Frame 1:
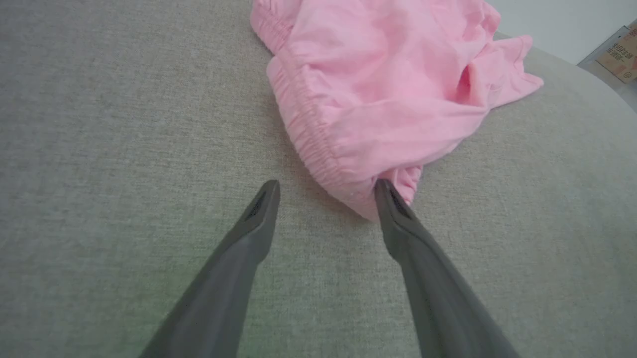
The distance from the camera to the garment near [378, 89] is 0.15 m.
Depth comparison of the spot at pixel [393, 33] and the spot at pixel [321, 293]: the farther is the spot at pixel [393, 33].
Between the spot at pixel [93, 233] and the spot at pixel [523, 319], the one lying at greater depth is the spot at pixel [523, 319].
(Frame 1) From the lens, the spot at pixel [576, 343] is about 0.14 m away.
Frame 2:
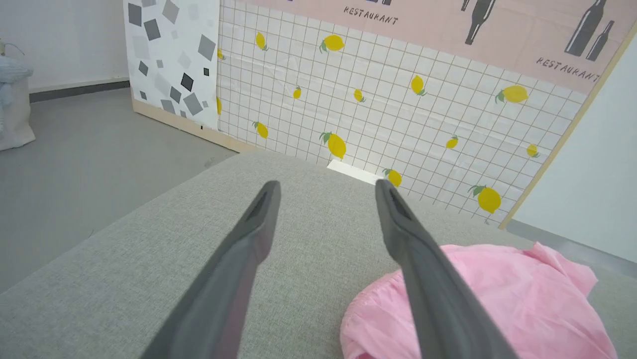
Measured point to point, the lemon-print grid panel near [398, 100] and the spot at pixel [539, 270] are 0.69 m apart.
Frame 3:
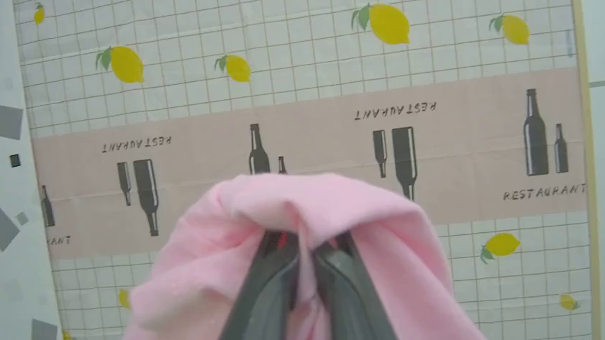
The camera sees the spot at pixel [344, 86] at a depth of 0.79 m.
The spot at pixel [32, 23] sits 0.83 m from the camera.
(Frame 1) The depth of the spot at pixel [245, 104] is 0.15 m.
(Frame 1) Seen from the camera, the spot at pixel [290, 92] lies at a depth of 0.13 m.
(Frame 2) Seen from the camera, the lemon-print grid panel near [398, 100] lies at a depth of 0.86 m.
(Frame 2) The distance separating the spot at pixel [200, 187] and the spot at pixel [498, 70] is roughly 0.88 m.
